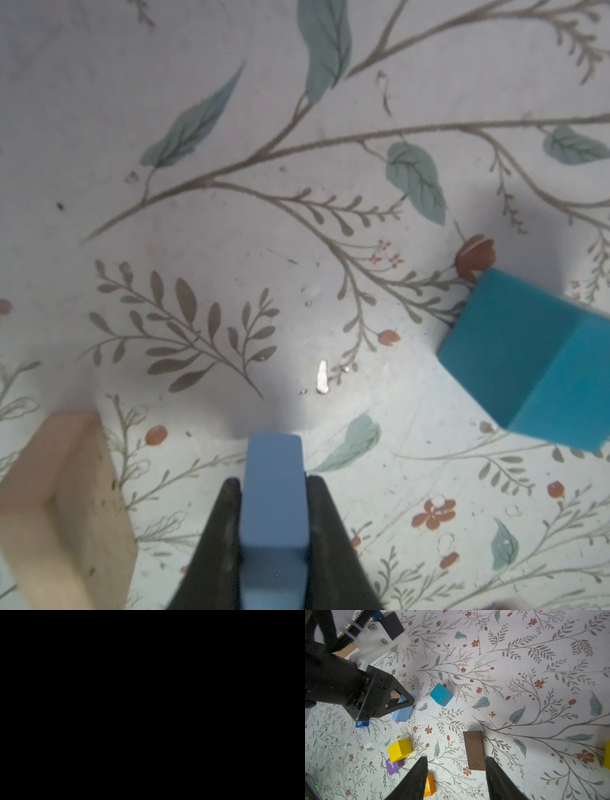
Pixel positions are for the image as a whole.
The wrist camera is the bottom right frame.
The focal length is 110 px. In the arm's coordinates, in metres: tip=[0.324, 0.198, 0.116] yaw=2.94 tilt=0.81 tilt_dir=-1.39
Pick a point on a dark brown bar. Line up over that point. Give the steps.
Dark brown bar: at (475, 749)
Going straight down, the gripper lands at: (475, 749)
Error right in the image ≈ 0.000 m
Error up in the image ≈ 0.000 m
Image right, in the arm's axes = (cos(yaw), sin(yaw)) = (cos(2.94), sin(2.94)) = (-0.980, 0.200)
Image up, in the arm's axes = (-sin(yaw), cos(yaw)) = (-0.200, -0.980)
Move = error right × image right + error up × image up = 0.000 × (-0.980, 0.200) + 0.000 × (-0.200, -0.980) = (0.000, 0.000) m
New position = tip + move = (0.324, 0.198) + (0.000, 0.000) = (0.324, 0.198) m
Length of the move = √(0.000² + 0.000²) = 0.000 m
Lined up already (within 0.02 m)? 0.000 < 0.02, so yes
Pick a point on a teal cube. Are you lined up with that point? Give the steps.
Teal cube: at (441, 694)
Going straight down, the gripper lands at: (475, 749)
Error right in the image ≈ -0.055 m
Error up in the image ≈ 0.090 m
Image right, in the arm's axes = (cos(yaw), sin(yaw)) = (cos(2.94), sin(2.94)) = (-0.980, 0.200)
Image up, in the arm's axes = (-sin(yaw), cos(yaw)) = (-0.200, -0.980)
Move = error right × image right + error up × image up = -0.055 × (-0.980, 0.200) + 0.090 × (-0.200, -0.980) = (0.036, -0.099) m
New position = tip + move = (0.324, 0.198) + (0.036, -0.099) = (0.360, 0.099) m
Length of the move = √(0.036² + (-0.099)²) = 0.105 m
Lined up (within 0.02 m)? 0.105 ≥ 0.02, so no
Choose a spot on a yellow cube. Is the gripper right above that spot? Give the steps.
Yellow cube: at (400, 749)
Going straight down, the gripper lands at: (475, 749)
Error right in the image ≈ -0.142 m
Error up in the image ≈ -0.005 m
Image right, in the arm's axes = (cos(yaw), sin(yaw)) = (cos(2.94), sin(2.94)) = (-0.980, 0.200)
Image up, in the arm's axes = (-sin(yaw), cos(yaw)) = (-0.200, -0.980)
Move = error right × image right + error up × image up = -0.142 × (-0.980, 0.200) + (-0.005) × (-0.200, -0.980) = (0.140, -0.024) m
New position = tip + move = (0.324, 0.198) + (0.140, -0.024) = (0.464, 0.174) m
Length of the move = √(0.140² + (-0.024)²) = 0.142 m
Lined up (within 0.02 m)? 0.142 ≥ 0.02, so no
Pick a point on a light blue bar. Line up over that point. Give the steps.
Light blue bar: at (404, 711)
Going straight down, the gripper lands at: (475, 749)
Error right in the image ≈ -0.145 m
Error up in the image ≈ 0.066 m
Image right, in the arm's axes = (cos(yaw), sin(yaw)) = (cos(2.94), sin(2.94)) = (-0.980, 0.200)
Image up, in the arm's axes = (-sin(yaw), cos(yaw)) = (-0.200, -0.980)
Move = error right × image right + error up × image up = -0.145 × (-0.980, 0.200) + 0.066 × (-0.200, -0.980) = (0.129, -0.094) m
New position = tip + move = (0.324, 0.198) + (0.129, -0.094) = (0.453, 0.104) m
Length of the move = √(0.129² + (-0.094)²) = 0.160 m
Lined up already (within 0.02 m)? 0.160 ≥ 0.02, so no
